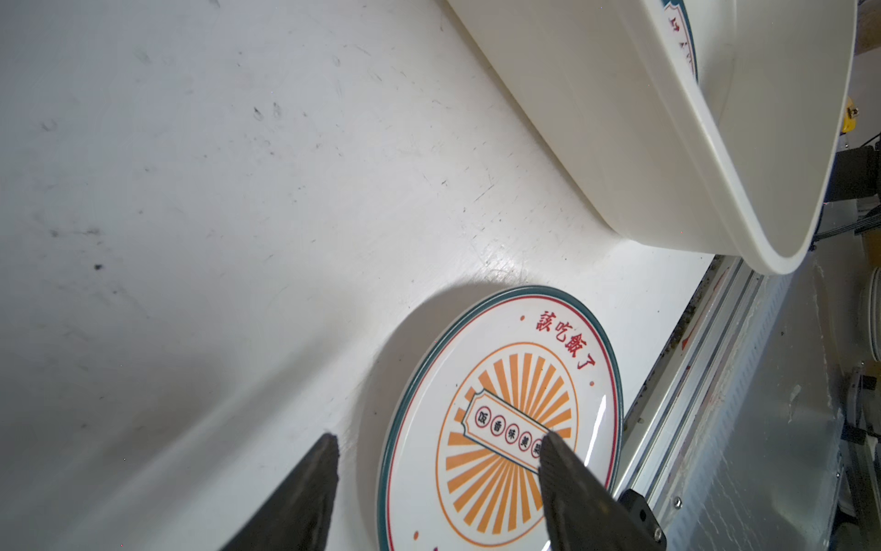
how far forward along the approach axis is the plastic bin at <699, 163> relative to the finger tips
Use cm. 7.8 cm from the fingertips.
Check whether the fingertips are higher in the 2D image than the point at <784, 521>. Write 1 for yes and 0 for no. 1.
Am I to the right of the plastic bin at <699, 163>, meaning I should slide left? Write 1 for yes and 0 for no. 0
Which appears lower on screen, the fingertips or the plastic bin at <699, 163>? In the picture, the fingertips appear lower than the plastic bin at <699, 163>.
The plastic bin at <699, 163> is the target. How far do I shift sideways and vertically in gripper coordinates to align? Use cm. Shift 11.6 cm to the right and 6.5 cm up.
